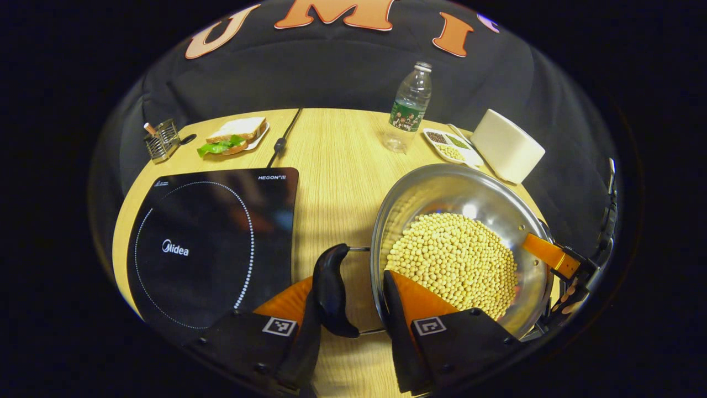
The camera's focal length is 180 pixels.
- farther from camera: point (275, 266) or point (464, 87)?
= point (464, 87)
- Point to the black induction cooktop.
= (210, 242)
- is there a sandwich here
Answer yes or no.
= yes
